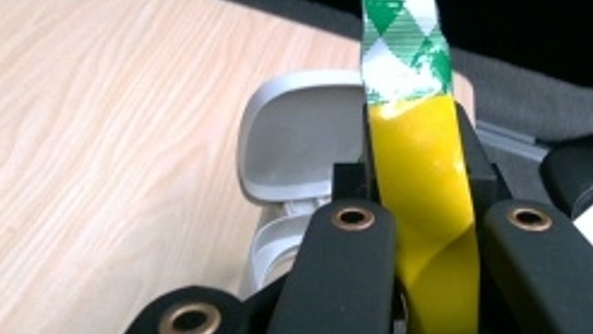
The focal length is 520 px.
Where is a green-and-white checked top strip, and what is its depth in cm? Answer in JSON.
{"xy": [406, 56], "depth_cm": 8.7}
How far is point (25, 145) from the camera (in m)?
0.375
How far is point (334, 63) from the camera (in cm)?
55.1
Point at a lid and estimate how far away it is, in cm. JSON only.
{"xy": [301, 128], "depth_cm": 25.4}
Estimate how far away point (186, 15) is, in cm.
54.4
